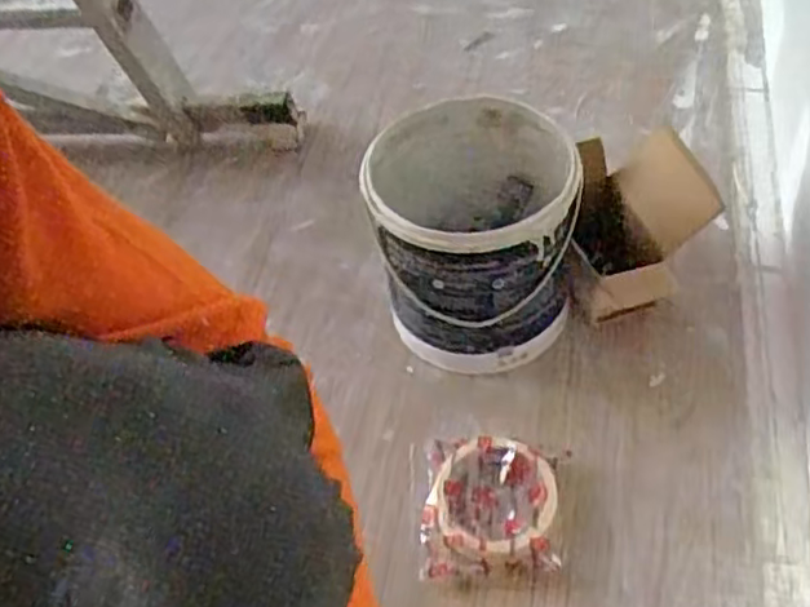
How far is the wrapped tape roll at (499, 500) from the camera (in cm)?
67.1
